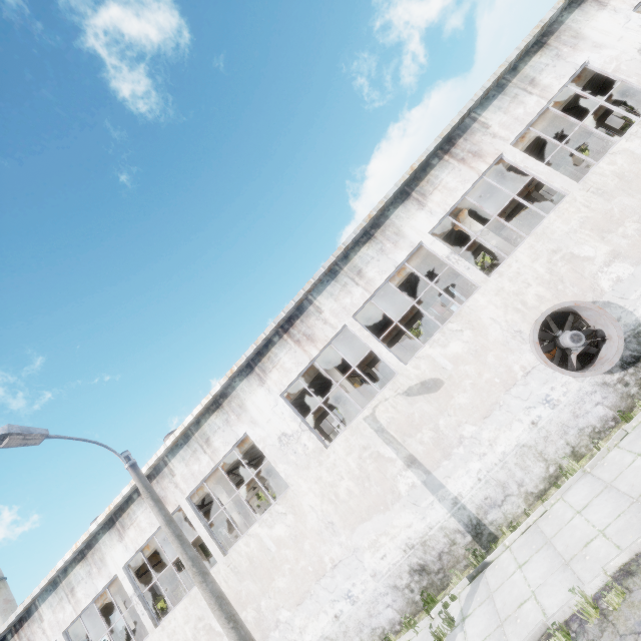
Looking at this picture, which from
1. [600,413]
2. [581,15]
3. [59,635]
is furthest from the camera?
[59,635]

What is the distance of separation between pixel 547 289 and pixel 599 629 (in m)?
8.28

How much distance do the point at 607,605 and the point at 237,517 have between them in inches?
539

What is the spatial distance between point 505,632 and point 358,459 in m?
5.36

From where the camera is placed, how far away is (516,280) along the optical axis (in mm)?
10570

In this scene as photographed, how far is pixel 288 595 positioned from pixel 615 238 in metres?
15.9

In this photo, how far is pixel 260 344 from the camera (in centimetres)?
1253

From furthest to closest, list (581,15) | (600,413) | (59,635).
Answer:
(59,635) > (581,15) > (600,413)

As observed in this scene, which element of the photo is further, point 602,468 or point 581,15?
point 581,15

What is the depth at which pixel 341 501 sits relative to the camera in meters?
11.1

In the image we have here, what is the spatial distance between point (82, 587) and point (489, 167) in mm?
23334

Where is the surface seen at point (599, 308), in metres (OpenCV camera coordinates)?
(8.02, -0.33, 9.21)

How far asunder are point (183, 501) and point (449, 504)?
9.99 metres

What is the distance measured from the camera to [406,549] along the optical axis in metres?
10.3

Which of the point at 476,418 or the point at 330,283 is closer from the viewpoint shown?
the point at 476,418

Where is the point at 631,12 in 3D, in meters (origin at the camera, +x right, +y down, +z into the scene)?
(10.47, -10.37, 10.79)

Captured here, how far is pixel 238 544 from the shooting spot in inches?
468

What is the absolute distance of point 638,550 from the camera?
5895 millimetres

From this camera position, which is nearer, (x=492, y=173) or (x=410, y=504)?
(x=410, y=504)

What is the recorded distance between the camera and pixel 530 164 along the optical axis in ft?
36.0

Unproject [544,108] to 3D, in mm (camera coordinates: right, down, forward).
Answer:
(7874, -7451, 11273)

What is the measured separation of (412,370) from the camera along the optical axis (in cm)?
1108

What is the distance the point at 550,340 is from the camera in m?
10.3
